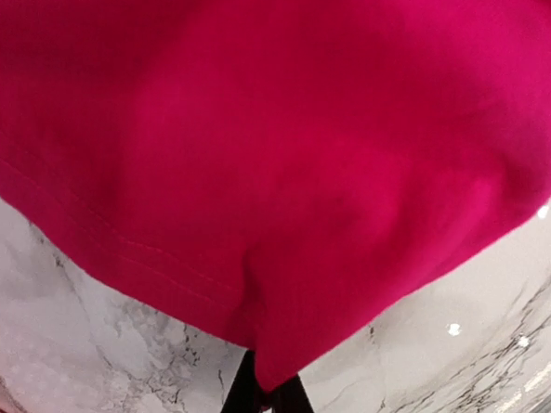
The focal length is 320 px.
* **measured depth of the spot at (66, 286) (meters):** 0.083
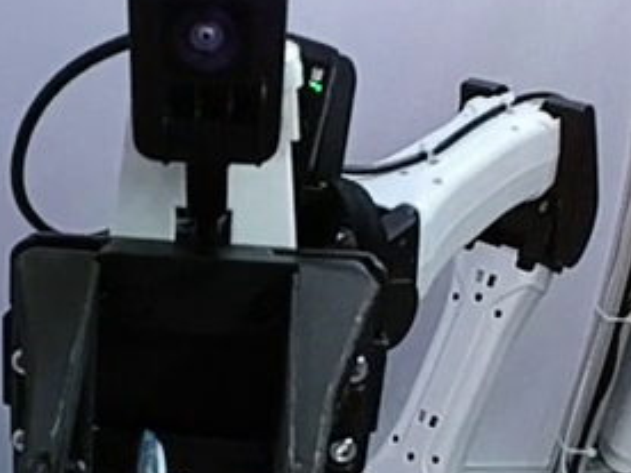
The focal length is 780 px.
* **measured depth of the spot at (620, 279) (meters):** 0.736
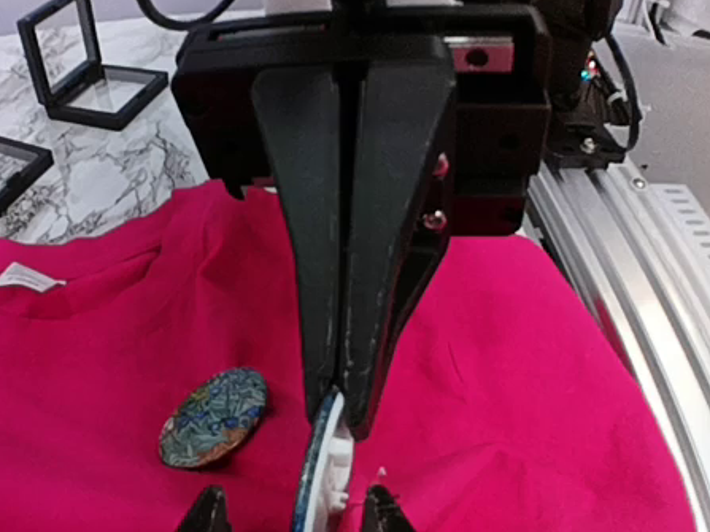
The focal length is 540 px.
* **measured depth of the spot at (601, 350) (meters):** 0.239
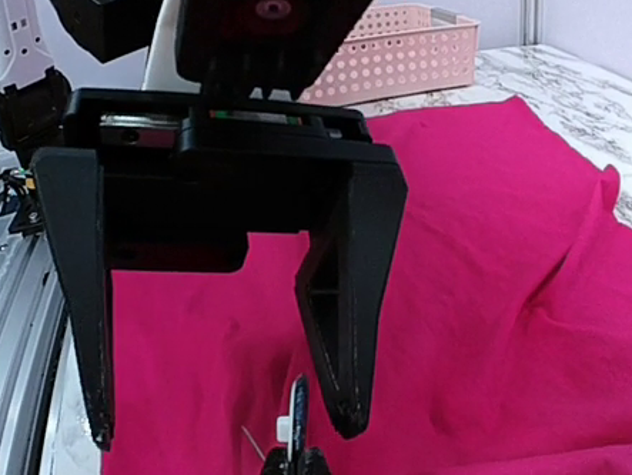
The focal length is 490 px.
* **measured depth of the spot at (574, 320) (meters):** 0.255
